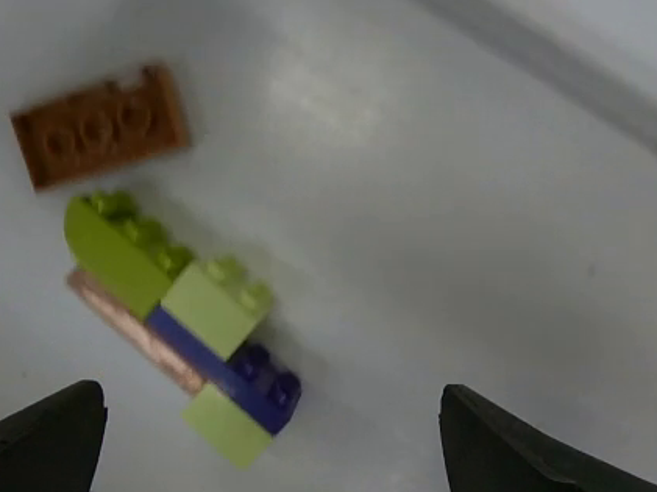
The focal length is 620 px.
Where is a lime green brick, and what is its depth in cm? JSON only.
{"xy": [233, 431], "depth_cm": 22.4}
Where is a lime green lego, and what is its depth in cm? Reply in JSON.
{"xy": [117, 244], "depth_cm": 21.7}
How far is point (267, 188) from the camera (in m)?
0.233
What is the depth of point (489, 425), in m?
0.112
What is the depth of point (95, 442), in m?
0.144
